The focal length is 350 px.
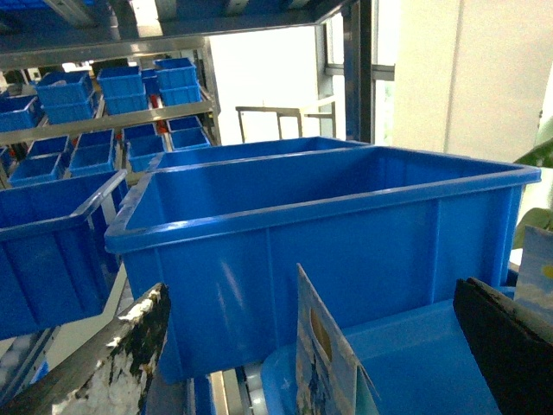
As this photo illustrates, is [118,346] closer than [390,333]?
Yes

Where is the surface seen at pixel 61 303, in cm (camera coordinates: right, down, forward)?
(-33.9, 13.7, 52.7)

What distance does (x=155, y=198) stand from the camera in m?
0.55

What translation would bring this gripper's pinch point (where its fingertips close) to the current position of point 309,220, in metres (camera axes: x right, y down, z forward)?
(0.015, -0.016, 0.231)

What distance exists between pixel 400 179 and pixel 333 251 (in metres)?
0.36

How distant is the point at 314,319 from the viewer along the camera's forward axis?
9.39 inches

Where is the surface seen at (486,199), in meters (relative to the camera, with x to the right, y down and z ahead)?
(0.229, -0.016, 0.392)

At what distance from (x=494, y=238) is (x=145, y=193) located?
446 millimetres

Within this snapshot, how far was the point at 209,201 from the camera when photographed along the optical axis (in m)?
0.64

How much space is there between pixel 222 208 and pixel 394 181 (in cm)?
33.3

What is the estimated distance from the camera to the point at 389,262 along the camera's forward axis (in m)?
0.38

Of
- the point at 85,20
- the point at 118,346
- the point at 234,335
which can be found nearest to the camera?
the point at 118,346

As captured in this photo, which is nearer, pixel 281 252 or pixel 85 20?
pixel 281 252

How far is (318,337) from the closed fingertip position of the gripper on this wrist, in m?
0.15

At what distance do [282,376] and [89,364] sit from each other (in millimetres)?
312

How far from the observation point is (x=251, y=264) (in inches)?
12.95

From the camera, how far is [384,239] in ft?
1.20

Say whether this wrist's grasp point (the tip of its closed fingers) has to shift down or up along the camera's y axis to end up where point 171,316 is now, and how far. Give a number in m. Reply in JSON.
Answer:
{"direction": "down", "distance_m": 0.074}

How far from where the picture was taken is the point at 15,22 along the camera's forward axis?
2.147ft

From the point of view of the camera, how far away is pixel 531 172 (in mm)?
395

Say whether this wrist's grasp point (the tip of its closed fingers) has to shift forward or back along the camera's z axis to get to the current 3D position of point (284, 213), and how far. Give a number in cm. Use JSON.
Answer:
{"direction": "forward", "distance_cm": 21.7}

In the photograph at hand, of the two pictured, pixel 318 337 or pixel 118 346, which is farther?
pixel 318 337

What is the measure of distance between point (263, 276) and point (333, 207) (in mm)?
93

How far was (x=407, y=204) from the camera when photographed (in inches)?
14.19

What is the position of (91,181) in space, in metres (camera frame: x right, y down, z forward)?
(-0.479, -0.078, 0.860)

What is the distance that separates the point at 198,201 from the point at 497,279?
47.9cm

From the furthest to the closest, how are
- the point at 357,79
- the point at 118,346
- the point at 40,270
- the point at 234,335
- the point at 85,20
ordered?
the point at 357,79 → the point at 85,20 → the point at 40,270 → the point at 234,335 → the point at 118,346
